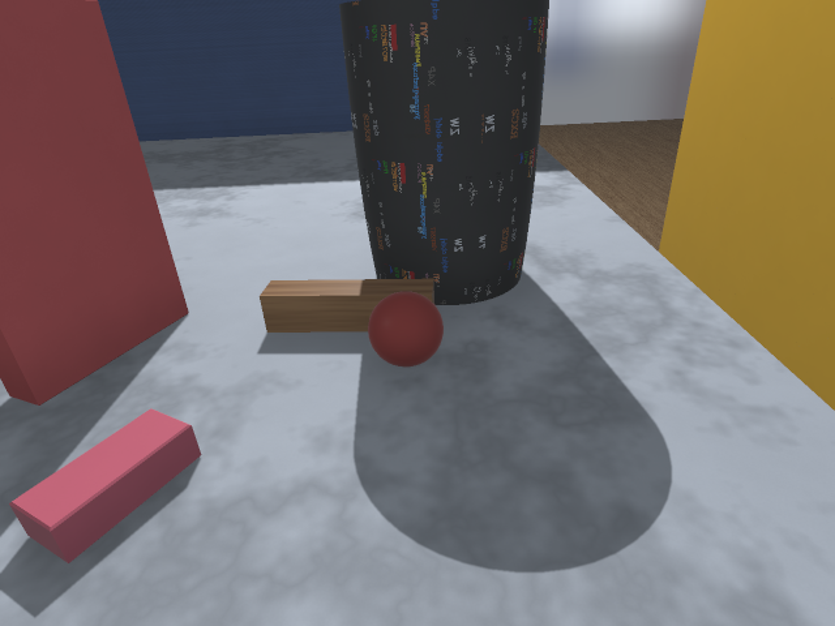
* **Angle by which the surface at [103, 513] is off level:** 90°
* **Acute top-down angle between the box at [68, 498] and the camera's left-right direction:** 62°
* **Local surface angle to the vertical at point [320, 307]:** 0°
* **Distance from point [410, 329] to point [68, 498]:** 15.1 cm
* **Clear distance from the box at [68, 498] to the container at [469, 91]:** 16.2 cm
